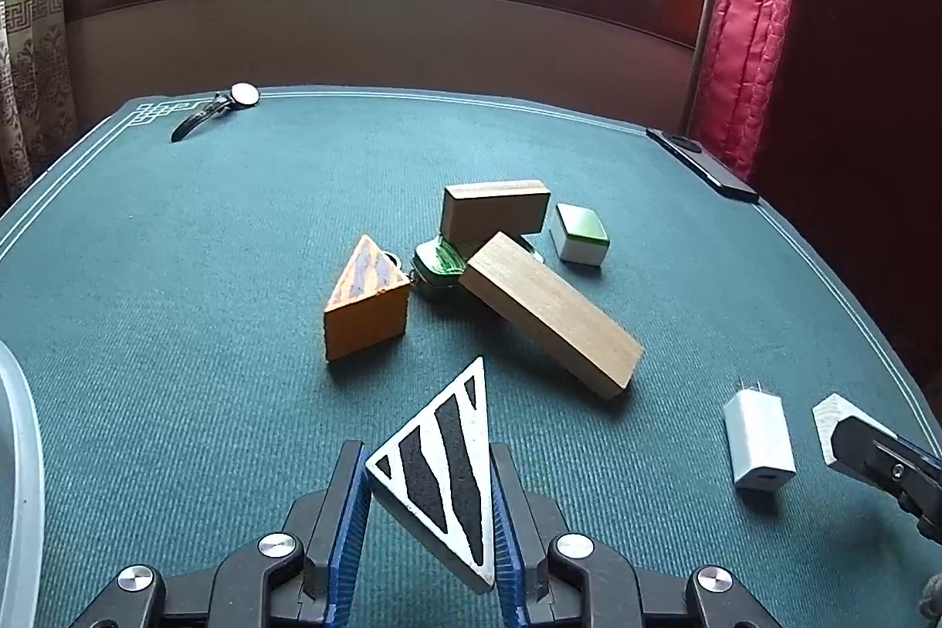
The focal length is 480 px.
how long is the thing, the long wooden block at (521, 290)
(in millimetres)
90 mm.
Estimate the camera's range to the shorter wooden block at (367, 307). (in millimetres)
195 mm or so.
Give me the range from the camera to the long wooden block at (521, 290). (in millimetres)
The camera is 208 mm from the long wooden block at (521, 290).
